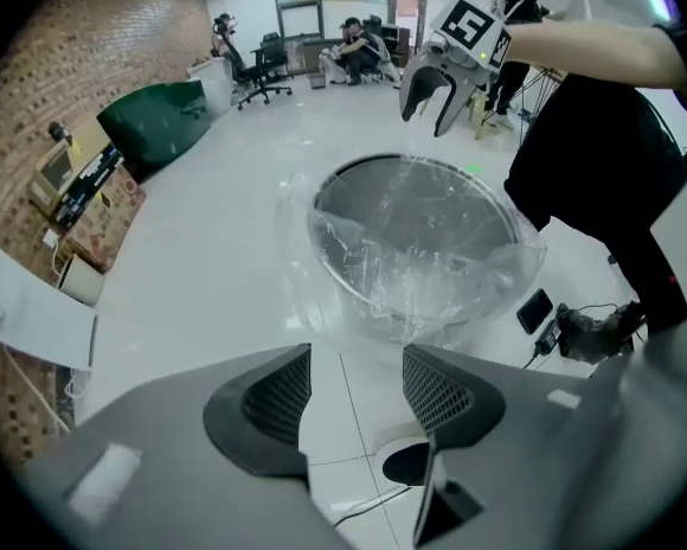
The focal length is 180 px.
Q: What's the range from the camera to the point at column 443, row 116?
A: Approx. 17.6 centimeters.
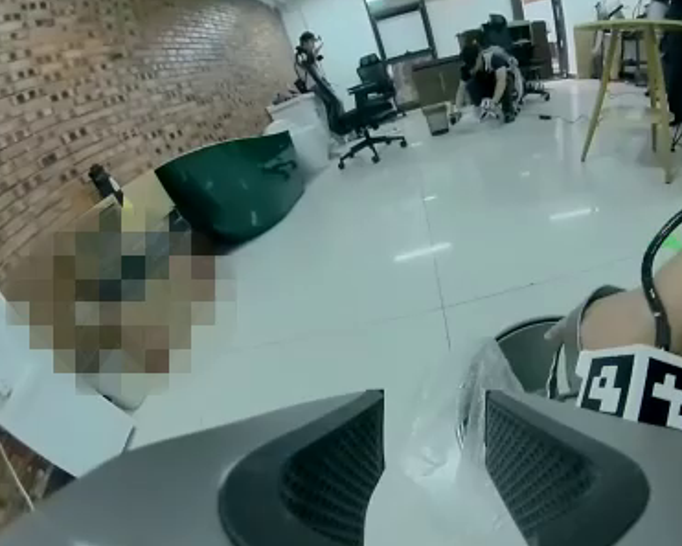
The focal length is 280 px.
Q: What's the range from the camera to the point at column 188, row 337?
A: Approx. 130.8 centimeters.
